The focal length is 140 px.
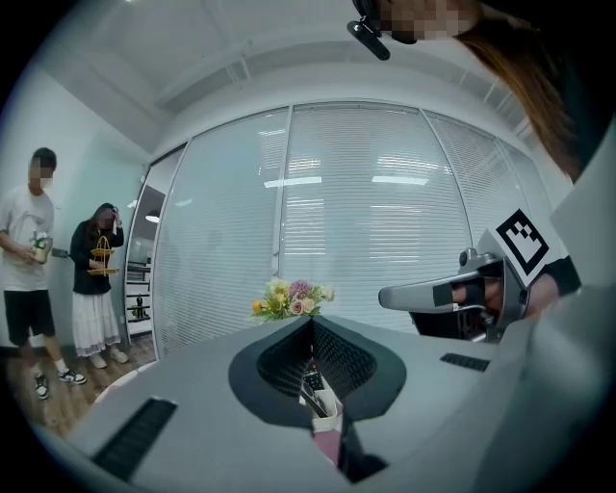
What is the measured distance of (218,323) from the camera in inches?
26.50

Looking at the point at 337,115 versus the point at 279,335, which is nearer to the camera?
the point at 279,335

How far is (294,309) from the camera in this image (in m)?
0.380

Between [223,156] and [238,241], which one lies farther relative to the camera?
[223,156]

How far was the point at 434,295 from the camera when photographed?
96 mm

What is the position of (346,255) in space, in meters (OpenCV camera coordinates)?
(0.168, 0.040, 0.646)

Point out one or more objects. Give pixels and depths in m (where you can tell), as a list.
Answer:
- box [329, 407]
- remotes [313, 378]: 0.274 m

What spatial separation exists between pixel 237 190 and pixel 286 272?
1.932 ft

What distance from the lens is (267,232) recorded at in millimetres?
724

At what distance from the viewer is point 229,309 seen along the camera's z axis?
2.224ft

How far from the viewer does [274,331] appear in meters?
0.080

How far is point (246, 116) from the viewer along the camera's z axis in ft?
3.107

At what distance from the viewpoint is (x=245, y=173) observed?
2.690 ft

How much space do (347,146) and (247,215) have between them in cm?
71.1

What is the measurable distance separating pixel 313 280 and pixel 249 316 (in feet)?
1.019

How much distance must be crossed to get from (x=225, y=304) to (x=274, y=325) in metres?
0.775

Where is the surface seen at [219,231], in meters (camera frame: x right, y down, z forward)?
(-0.520, -0.089, 0.770)

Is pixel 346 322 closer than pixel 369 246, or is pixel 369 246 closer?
pixel 346 322
